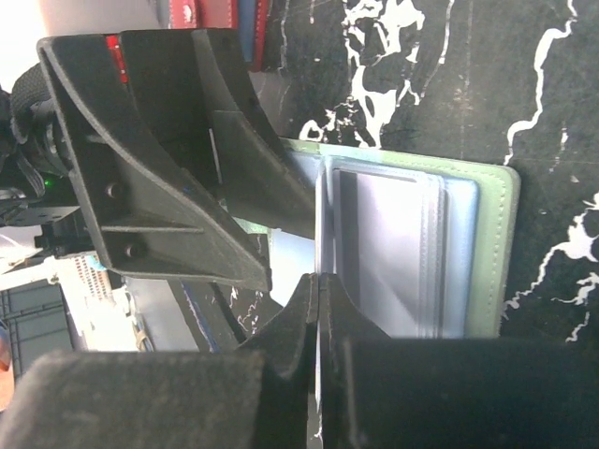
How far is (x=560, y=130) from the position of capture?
0.10 metres

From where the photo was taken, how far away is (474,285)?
11.6cm

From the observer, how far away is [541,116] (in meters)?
0.11

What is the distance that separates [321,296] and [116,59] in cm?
14.1

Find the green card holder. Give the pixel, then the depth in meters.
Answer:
(490, 234), 0.109 meters

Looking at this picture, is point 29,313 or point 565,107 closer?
point 565,107

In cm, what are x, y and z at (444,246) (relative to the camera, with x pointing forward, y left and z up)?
(11.5, -4.2, -0.6)

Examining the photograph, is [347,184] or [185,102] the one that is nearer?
[347,184]

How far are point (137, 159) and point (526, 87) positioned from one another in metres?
0.14

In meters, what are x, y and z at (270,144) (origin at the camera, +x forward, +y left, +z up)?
(0.203, 0.014, 0.040)

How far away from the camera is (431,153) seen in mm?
143

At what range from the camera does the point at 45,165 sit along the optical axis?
0.837 ft

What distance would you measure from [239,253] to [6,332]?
3037mm

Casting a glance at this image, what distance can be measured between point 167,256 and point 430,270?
125 mm

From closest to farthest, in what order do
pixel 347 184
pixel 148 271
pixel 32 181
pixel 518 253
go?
pixel 518 253, pixel 347 184, pixel 148 271, pixel 32 181

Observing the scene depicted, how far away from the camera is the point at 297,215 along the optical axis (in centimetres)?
20.2

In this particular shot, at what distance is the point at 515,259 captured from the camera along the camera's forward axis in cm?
12.2

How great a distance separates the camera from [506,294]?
12.7 centimetres
